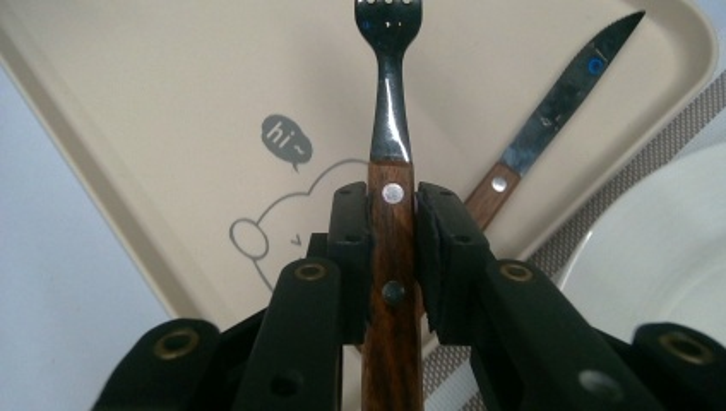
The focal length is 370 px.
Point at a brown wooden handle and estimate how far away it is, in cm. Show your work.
Position in the image: (485, 201)
Edge pixels: (478, 184), (502, 203)
Size in pixels = √((502 − 478)² + (203 − 184)²) = 31 px
Actual size ≈ 1.3 cm
Depth = focal length × actual size ÷ size in pixels = 370 × 1.3 ÷ 31 = 15.5 cm
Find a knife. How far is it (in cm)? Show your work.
Position in the image: (577, 79)
Edge pixels: (539, 102), (565, 122)
Size in pixels = √((565 − 539)² + (122 − 102)²) = 33 px
Actual size ≈ 1.4 cm
Depth = focal length × actual size ÷ size in pixels = 370 × 1.4 ÷ 33 = 15.7 cm
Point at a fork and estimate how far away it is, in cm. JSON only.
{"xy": [386, 17], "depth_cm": 10.7}
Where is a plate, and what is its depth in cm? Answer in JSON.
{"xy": [644, 276], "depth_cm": 12.4}
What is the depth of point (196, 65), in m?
0.199
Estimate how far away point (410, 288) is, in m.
0.090
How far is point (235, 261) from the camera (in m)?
0.168
